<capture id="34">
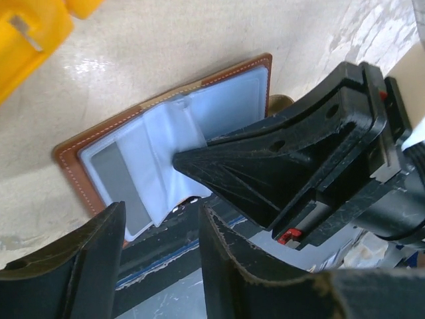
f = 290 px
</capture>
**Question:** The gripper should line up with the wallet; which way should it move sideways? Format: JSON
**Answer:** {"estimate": "left"}

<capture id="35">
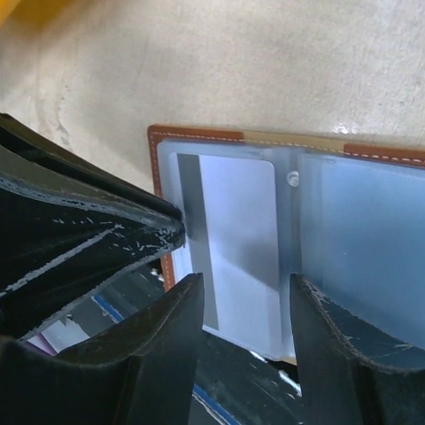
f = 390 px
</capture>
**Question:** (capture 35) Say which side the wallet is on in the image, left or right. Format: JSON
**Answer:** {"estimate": "right"}

